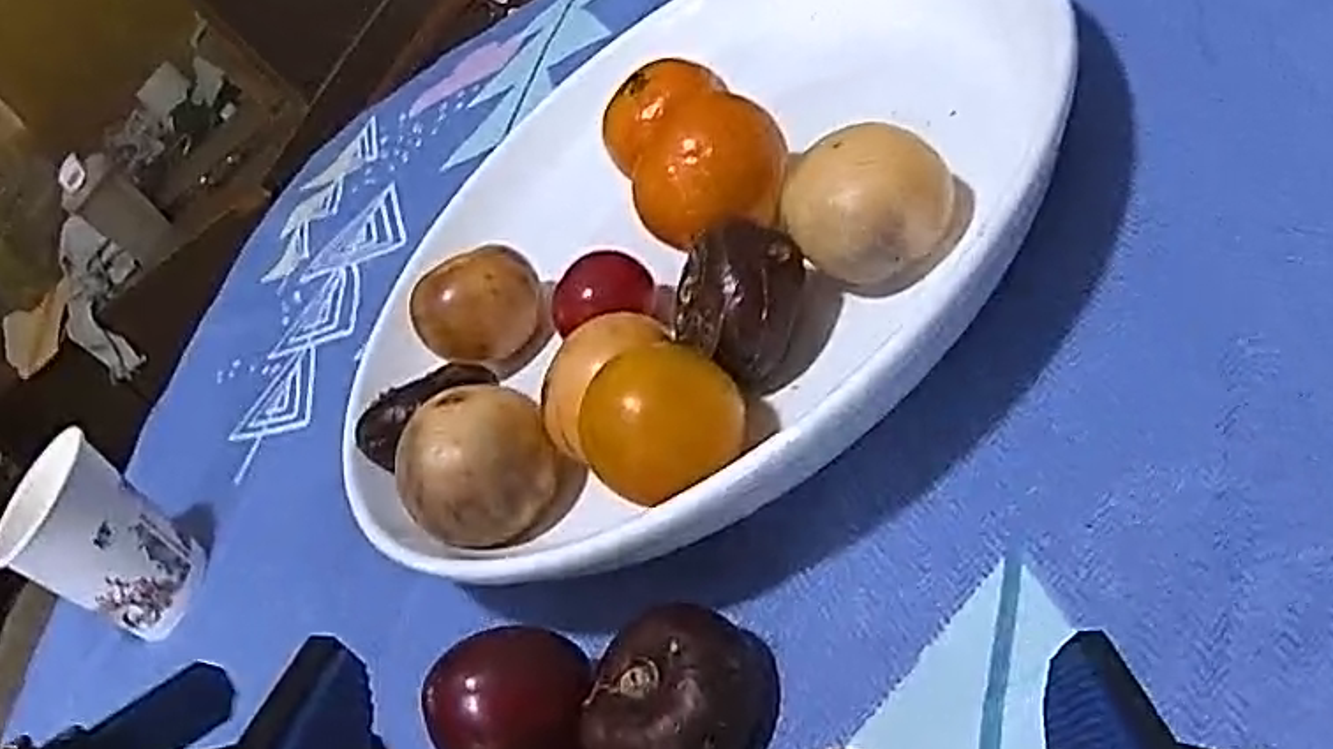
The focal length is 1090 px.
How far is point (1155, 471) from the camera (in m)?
0.199
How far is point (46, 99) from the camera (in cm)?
136.0
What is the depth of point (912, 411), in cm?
24.8
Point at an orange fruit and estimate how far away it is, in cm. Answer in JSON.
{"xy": [709, 163], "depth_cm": 29.1}
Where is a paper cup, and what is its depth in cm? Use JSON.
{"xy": [83, 529], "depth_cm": 39.7}
